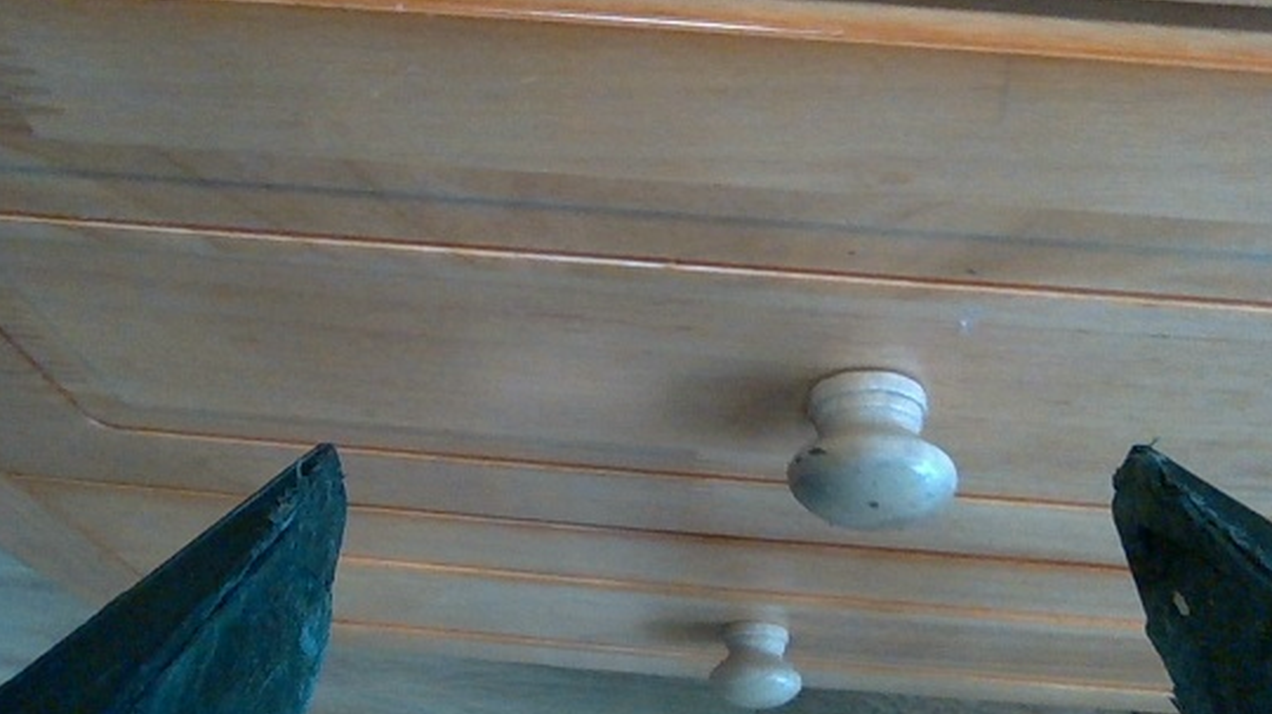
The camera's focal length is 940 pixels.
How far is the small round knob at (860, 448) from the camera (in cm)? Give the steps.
Real size ≈ 2.4 cm
Edges: (832, 373), (891, 527)
Size in the image = √((891 − 832)² + (527 − 373)²) = 165 px
Distance from the camera = focal length × real size / size in the image = 940 × 2.4 / 165 = 13.7 cm
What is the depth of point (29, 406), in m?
0.18
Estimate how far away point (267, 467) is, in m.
0.20
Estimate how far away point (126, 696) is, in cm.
6.4
